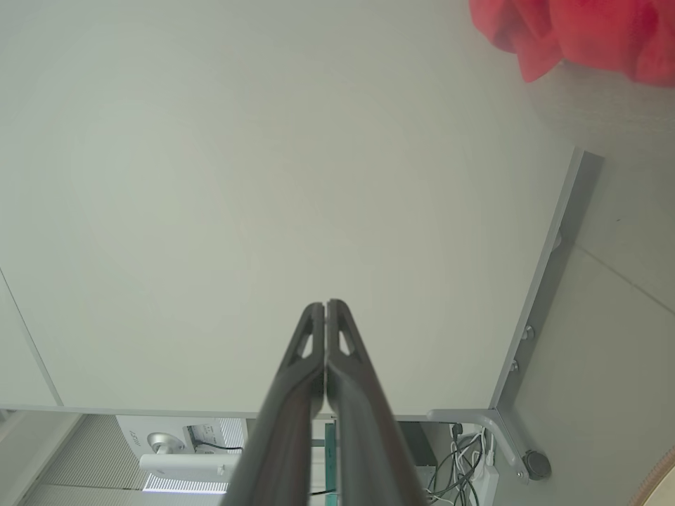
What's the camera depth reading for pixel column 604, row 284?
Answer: 66.3 cm
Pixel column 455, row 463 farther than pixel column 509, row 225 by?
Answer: 50.4 cm
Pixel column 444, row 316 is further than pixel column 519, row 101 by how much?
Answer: 16.9 cm
